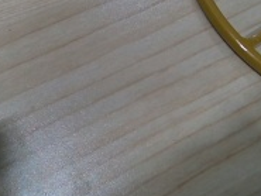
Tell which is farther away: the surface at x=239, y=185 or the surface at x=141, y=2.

The surface at x=141, y=2

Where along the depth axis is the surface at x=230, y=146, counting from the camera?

About 11.9 cm

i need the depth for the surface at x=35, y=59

About 12.5 cm

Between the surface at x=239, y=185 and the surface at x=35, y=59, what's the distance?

About 9.2 cm

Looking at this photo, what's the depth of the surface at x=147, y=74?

About 12.7 cm

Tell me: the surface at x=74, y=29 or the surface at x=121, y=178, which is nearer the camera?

The surface at x=121, y=178

